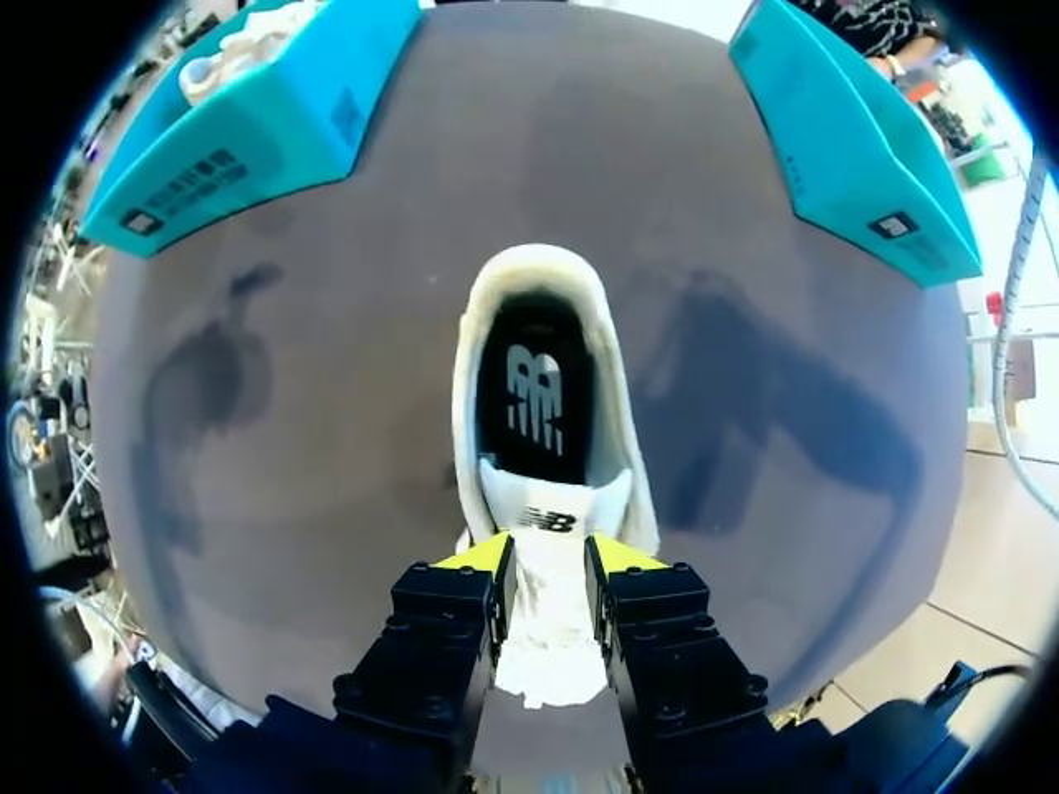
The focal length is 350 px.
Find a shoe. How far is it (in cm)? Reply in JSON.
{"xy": [550, 462], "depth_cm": 18.8}
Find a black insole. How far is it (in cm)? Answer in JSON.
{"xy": [535, 376], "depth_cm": 17.8}
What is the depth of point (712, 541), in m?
0.246
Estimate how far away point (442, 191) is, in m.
0.213
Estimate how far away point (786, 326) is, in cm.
24.7
